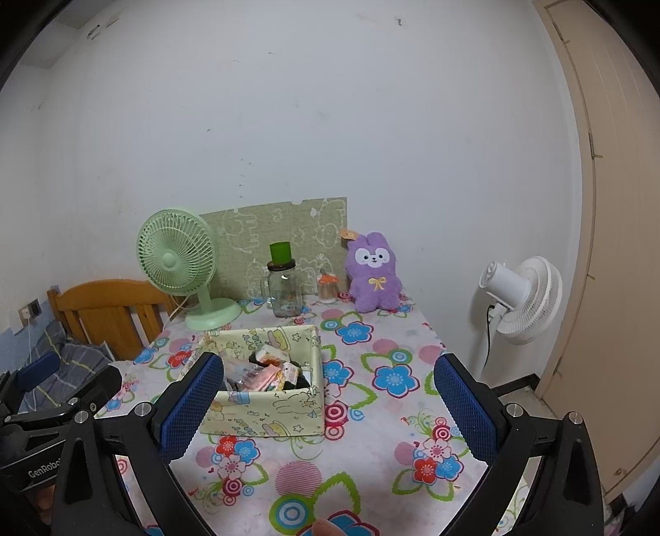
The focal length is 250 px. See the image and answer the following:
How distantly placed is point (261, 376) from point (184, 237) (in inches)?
13.62

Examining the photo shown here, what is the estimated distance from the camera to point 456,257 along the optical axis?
0.752 m

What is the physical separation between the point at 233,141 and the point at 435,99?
616mm

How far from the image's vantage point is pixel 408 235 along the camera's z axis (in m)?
0.726

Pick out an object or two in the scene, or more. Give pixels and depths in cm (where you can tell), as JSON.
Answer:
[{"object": "glass jar", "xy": [284, 290]}, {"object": "flowered tablecloth", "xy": [396, 417], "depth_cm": 32.2}, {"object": "green desk fan", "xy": [177, 259], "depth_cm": 49.3}, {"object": "green cup", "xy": [280, 252], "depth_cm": 59.9}, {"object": "purple plush bunny", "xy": [373, 271], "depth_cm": 63.2}]

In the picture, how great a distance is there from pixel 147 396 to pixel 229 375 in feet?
0.720

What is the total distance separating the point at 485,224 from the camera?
717 mm

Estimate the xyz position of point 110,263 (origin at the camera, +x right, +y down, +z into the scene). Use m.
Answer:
(-0.832, -0.072, 0.703)

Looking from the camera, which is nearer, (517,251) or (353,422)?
(353,422)

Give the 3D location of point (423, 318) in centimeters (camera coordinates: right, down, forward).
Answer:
(22.8, 8.6, 57.7)

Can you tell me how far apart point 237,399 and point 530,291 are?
778 mm

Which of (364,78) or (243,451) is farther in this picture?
(364,78)

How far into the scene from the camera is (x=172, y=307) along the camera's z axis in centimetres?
73.5

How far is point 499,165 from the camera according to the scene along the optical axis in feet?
2.114

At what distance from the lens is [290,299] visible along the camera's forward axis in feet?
2.050

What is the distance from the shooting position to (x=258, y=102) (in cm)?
56.8

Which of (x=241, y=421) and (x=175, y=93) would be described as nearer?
(x=241, y=421)

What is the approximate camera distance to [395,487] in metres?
0.216
